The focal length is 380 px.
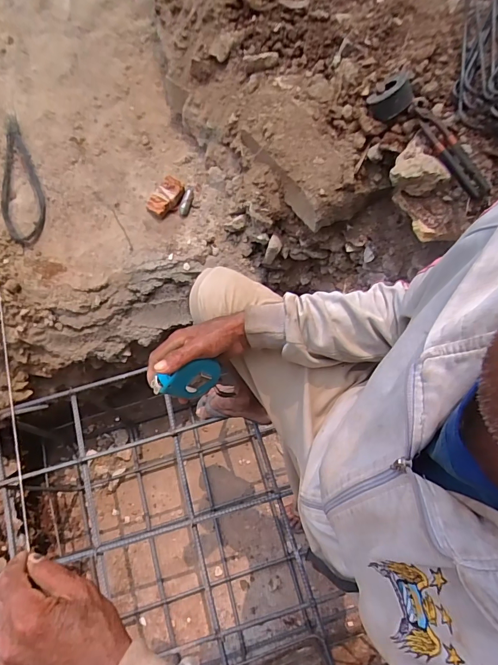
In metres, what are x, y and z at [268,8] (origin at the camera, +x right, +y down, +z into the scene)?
(0.050, -0.758, 1.021)

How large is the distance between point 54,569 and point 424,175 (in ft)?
2.916

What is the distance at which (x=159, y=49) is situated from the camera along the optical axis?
126.1 centimetres

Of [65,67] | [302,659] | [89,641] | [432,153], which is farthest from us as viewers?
[65,67]

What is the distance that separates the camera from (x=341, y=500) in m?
0.331

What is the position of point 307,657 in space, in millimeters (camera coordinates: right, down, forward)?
(171, 952, 996)

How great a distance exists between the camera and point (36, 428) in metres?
1.199

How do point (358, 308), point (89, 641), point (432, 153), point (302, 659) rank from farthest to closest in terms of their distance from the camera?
point (302, 659)
point (432, 153)
point (358, 308)
point (89, 641)

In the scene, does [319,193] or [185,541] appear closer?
[319,193]

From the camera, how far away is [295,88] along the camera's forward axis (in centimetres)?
97.1

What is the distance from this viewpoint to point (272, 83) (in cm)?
99.7

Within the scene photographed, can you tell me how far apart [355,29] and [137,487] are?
4.953ft

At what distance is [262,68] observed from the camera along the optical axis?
39.31 inches

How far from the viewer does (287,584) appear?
122.7 centimetres

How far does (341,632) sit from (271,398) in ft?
3.486

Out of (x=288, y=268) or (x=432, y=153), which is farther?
(x=288, y=268)

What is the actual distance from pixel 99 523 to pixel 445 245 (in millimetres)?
1418

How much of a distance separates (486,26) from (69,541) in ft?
5.962

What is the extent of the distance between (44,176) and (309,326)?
97.4 cm

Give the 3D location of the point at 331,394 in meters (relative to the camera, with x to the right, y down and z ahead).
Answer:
(0.128, 0.100, 0.577)

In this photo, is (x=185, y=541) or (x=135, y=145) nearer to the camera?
(x=135, y=145)

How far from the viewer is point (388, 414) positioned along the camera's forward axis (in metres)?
0.305

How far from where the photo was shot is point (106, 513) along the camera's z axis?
53.32 inches
